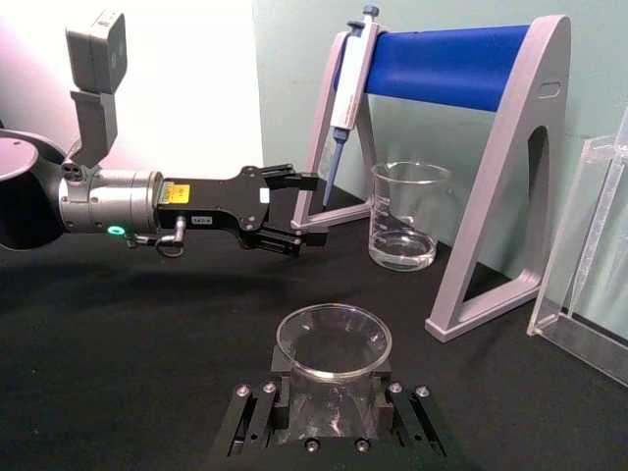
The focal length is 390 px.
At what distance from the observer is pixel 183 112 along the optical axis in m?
0.975

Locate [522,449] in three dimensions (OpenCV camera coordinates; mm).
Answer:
(145, 147, 263)

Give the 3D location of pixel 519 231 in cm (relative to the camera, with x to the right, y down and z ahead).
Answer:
(24.1, -0.5, 44.6)

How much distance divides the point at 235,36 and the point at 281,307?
0.795 m

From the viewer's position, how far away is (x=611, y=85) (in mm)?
335

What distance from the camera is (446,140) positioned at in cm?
51.2

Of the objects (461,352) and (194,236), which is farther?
(194,236)

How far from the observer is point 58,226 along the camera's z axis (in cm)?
32.9

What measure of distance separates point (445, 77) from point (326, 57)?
1.322ft

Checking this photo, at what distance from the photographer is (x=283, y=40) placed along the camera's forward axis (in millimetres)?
841

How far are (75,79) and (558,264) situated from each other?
0.403 metres

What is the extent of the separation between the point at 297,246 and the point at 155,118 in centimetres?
79.4

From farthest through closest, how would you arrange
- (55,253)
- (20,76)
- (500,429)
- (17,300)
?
(20,76)
(55,253)
(17,300)
(500,429)

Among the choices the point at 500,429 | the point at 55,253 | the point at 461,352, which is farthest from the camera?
the point at 55,253

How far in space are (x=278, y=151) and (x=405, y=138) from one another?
483 millimetres

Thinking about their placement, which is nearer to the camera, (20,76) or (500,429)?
(500,429)

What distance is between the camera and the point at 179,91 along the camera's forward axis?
0.949 meters

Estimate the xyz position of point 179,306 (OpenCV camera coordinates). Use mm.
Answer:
(-142, 76, 414)

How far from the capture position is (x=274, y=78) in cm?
91.6

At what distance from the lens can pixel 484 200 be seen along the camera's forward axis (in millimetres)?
322

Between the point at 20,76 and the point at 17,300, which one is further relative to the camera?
the point at 20,76

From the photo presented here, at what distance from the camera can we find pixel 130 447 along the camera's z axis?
0.265 meters

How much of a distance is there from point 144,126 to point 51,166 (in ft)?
2.306
